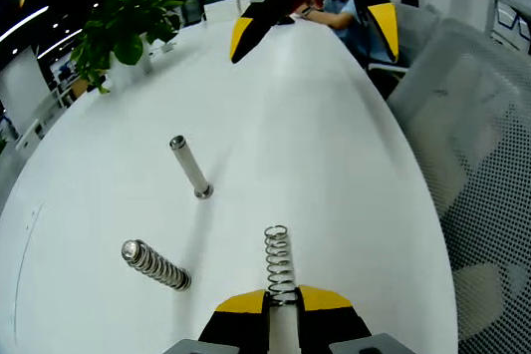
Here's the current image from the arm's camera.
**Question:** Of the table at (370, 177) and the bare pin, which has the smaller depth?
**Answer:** the bare pin

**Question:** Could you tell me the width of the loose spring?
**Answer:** 1.7 centimeters

